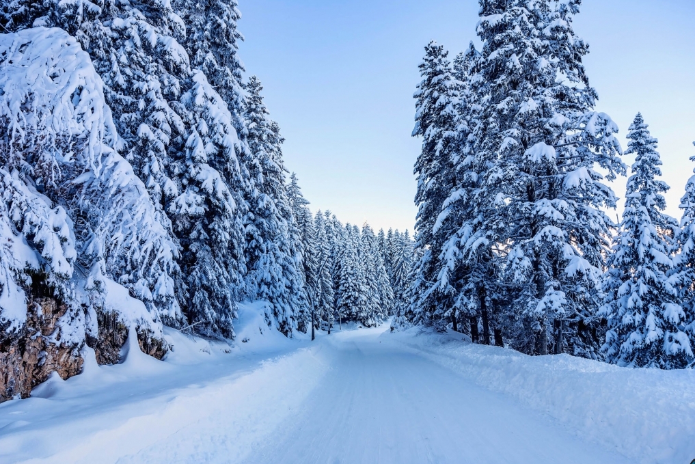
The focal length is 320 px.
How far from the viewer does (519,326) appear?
560 inches

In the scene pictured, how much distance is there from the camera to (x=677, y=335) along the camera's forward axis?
12276 mm

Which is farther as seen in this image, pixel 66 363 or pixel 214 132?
pixel 214 132

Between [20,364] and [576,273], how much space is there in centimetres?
1366

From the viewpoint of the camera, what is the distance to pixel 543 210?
1057 cm

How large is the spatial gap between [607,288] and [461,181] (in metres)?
8.17

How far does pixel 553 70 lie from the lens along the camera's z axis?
1161 cm

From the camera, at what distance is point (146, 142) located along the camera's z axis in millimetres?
11117

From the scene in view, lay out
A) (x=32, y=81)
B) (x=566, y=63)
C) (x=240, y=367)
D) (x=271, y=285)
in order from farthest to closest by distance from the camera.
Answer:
(x=271, y=285)
(x=566, y=63)
(x=240, y=367)
(x=32, y=81)

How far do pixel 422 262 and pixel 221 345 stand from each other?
35.5ft

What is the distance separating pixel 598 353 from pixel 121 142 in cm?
2095

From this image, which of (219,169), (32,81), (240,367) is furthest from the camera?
(219,169)

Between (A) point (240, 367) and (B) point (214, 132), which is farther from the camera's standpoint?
(B) point (214, 132)

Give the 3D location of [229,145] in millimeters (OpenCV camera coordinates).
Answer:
(-5130, -3737, 13860)

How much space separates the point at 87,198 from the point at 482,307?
49.2 feet

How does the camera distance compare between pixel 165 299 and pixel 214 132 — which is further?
pixel 214 132

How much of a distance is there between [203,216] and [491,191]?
1192 cm

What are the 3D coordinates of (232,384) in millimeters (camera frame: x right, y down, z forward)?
(-2565, 3385, 7002)

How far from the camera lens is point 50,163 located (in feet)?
20.2

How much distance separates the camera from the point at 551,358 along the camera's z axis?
9.10m

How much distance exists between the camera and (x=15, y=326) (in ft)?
17.4

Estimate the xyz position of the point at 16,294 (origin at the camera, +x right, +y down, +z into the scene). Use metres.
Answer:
(-5.69, 1.08, 5.39)

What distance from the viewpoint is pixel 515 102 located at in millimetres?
12323
